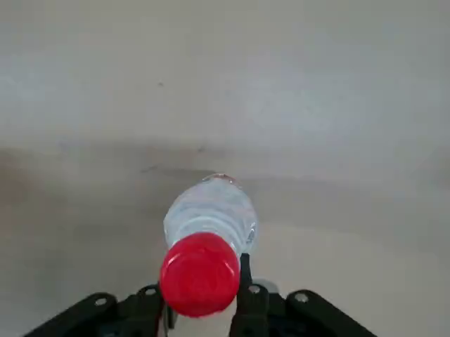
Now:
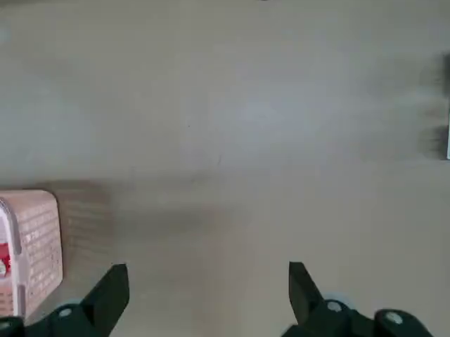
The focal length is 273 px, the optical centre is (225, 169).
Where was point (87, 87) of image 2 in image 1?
out of view
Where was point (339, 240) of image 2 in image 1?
[372, 304]
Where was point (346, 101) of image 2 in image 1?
[433, 85]
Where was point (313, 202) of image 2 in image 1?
[343, 241]
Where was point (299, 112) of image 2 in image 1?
[348, 92]
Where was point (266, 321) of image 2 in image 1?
out of view
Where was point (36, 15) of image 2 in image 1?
out of view
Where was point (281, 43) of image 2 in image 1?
out of view
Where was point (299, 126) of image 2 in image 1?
[345, 116]
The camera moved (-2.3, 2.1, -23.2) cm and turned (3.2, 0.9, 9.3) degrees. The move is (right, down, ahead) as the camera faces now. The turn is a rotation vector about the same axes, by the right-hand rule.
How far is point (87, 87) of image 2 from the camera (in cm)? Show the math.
In image 1: out of view, so can't triangulate
Depth by eye ≈ 58.6 cm
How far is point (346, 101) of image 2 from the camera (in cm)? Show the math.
In image 1: (433, 85)
Lens distortion: small
Corrected for the turn = (433, 85) rotated by (-3.2, -0.9, -9.3) degrees = (408, 71)
Parallax in x = 408 − 346 = 62 px
Pixels from centre = 408 − 225 = 183 px
Depth = (focal length × move right − pixels from centre × move ahead) / parallax = (273 × (-2.3) − 183 × (-23.2)) / 62 = (-627.9 − (-4245.6)) / 62 = 3617.7 / 62 = 58.3 cm
